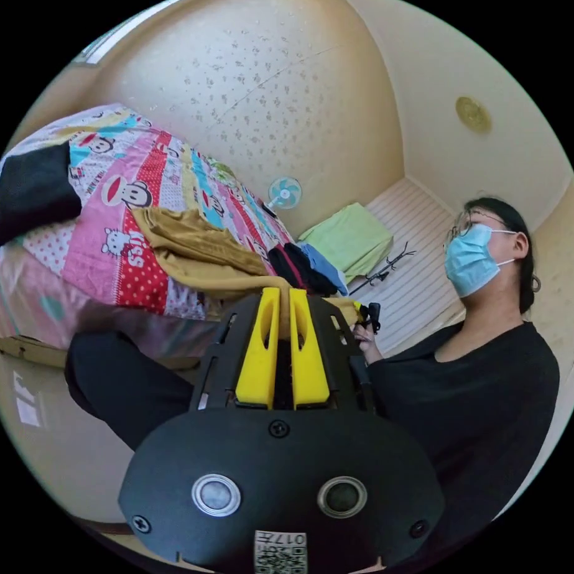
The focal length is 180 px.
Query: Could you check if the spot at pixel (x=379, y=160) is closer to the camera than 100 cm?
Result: no
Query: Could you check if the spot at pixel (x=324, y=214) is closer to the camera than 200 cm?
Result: no
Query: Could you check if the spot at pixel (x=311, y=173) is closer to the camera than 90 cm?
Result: no
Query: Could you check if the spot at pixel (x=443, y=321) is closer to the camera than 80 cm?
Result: no
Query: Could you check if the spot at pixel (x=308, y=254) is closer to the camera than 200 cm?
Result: yes
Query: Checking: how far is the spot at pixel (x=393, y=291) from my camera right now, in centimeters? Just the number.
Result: 239.8
